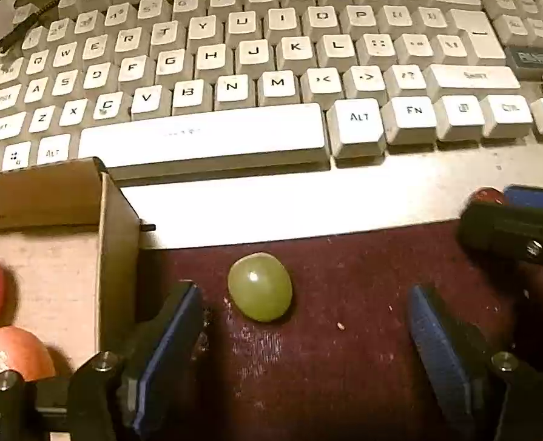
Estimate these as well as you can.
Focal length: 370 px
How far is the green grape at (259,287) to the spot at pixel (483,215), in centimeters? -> About 8 centimeters
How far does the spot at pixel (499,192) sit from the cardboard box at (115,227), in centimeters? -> About 15 centimeters
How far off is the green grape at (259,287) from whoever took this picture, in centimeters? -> About 12 centimeters
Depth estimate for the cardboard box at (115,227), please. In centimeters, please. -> About 12 centimeters
